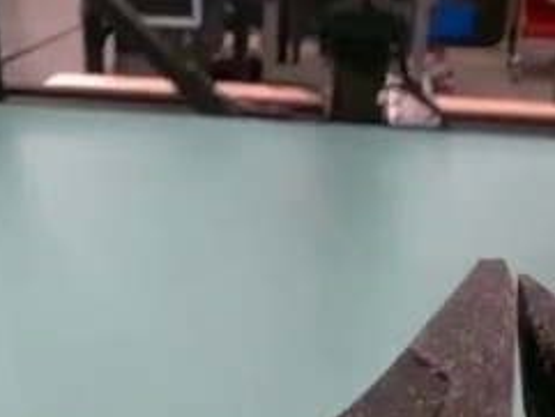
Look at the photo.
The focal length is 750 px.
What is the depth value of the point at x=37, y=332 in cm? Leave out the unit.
43.5

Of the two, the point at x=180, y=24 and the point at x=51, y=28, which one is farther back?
point at x=51, y=28

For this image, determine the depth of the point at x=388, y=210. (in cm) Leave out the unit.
58.4

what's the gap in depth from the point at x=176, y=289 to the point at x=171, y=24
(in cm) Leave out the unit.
237.4

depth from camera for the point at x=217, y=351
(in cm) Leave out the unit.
41.9

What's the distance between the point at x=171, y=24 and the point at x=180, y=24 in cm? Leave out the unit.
3.4

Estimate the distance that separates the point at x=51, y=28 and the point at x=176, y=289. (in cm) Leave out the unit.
383.0

